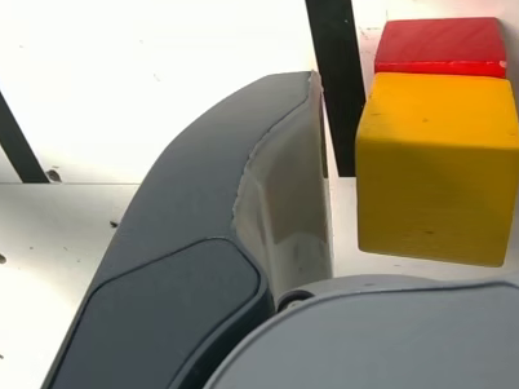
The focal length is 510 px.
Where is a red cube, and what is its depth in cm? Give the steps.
Pixel: (464, 45)
Endpoints: (378, 47), (504, 47)
Size in pixels = 504 - 378 = 126 px
Real size ≈ 4.0 cm
Distance from the camera = focal length × real size / size in pixels = 510 × 4.0 / 126 = 16.2 cm
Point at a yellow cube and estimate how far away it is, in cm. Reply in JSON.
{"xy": [438, 136], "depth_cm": 12.9}
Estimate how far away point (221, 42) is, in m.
0.21
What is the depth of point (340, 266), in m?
0.26
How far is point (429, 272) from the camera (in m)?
0.25
